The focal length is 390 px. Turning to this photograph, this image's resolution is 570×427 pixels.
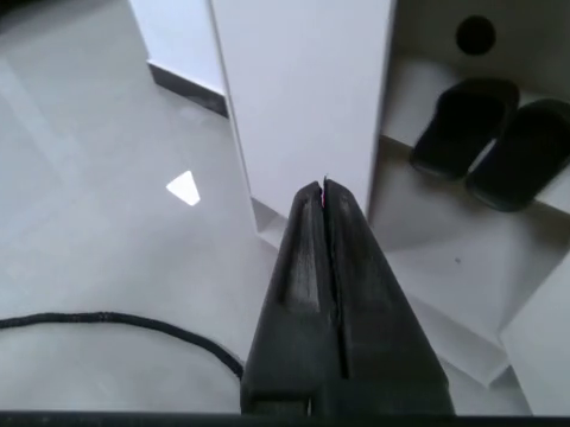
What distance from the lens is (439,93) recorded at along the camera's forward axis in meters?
0.546

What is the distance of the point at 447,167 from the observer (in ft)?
1.496

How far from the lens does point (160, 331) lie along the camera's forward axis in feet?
2.548

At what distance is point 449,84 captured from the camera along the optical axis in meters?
0.556

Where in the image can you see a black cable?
(82, 318)

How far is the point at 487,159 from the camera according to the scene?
0.442m

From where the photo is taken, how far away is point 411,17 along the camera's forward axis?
1.915 feet
